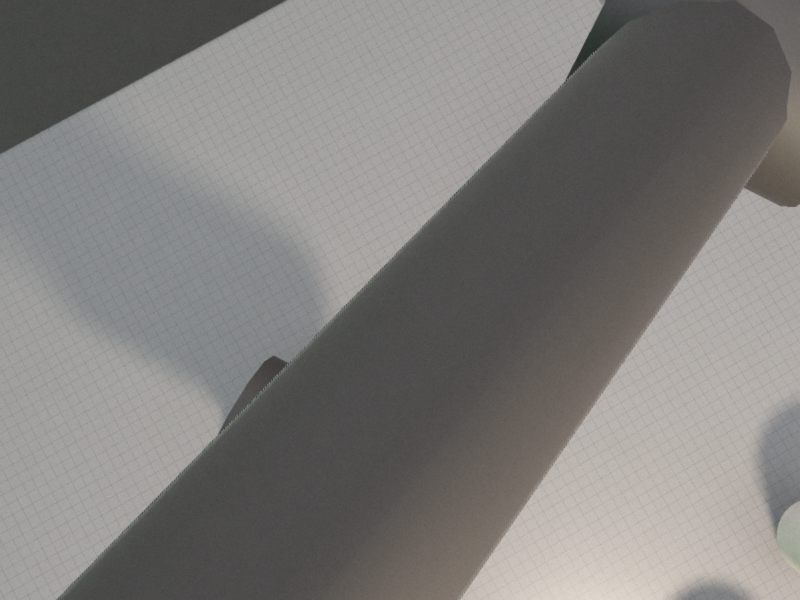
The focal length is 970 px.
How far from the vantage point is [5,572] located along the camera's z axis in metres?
0.706

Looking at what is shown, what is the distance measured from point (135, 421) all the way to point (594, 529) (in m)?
0.345

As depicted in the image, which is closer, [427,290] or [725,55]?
[427,290]

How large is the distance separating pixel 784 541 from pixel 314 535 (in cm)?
57.3

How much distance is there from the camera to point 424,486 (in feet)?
0.707

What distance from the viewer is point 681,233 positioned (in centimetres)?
28.8

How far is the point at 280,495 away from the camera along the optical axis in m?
0.206

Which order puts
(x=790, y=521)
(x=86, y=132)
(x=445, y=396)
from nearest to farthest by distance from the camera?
1. (x=445, y=396)
2. (x=790, y=521)
3. (x=86, y=132)

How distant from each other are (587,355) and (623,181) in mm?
56

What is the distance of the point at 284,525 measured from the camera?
20.1 centimetres

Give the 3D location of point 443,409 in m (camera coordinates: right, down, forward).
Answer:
(0.010, 0.025, 0.225)

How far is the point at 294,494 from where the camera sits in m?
0.206

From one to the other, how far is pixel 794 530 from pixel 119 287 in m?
0.510

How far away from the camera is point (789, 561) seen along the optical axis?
0.684m

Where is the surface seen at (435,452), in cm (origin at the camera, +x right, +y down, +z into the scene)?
(0.8, 3.4, 21.9)

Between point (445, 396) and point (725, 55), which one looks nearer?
point (445, 396)

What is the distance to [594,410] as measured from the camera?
2.343 ft

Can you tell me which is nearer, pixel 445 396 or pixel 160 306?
pixel 445 396

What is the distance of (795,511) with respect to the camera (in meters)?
0.683

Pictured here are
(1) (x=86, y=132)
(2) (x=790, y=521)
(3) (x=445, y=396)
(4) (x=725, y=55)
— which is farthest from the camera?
(1) (x=86, y=132)

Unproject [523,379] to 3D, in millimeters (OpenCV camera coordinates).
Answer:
(30, 20, 239)

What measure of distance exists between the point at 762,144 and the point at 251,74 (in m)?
0.490

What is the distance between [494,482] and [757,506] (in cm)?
54.4
